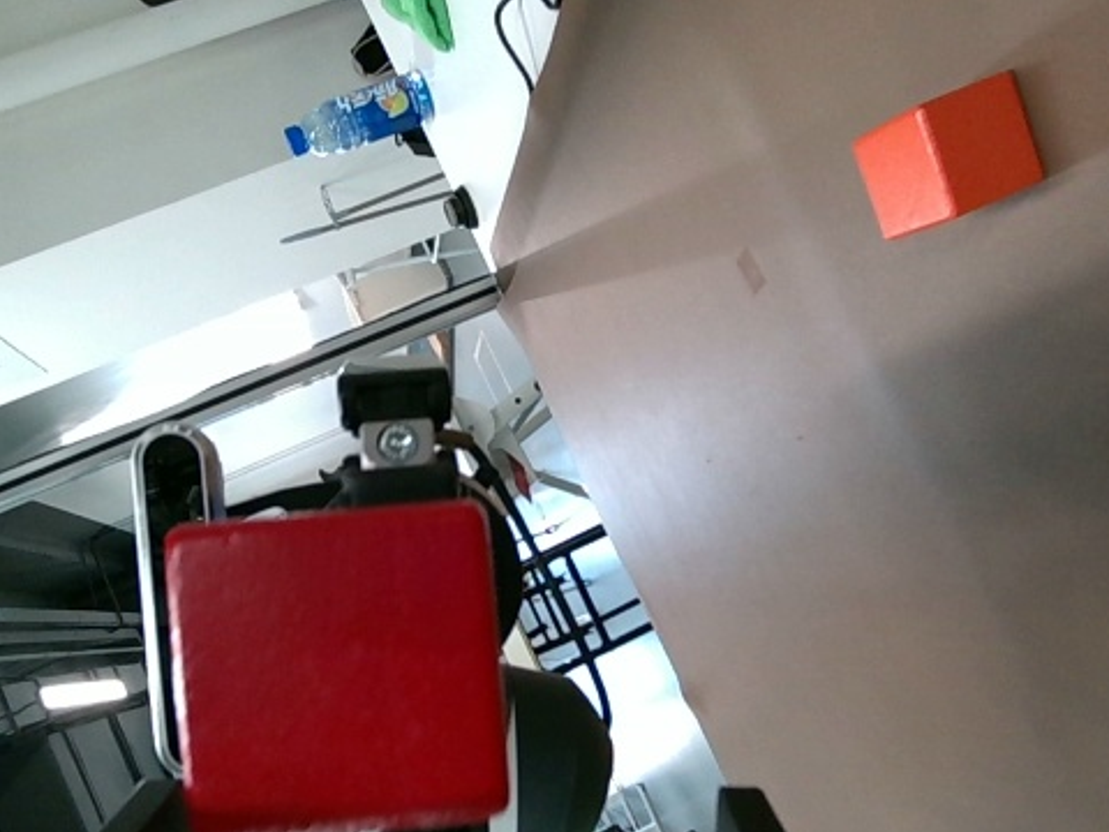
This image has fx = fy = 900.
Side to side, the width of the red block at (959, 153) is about 0.047m.
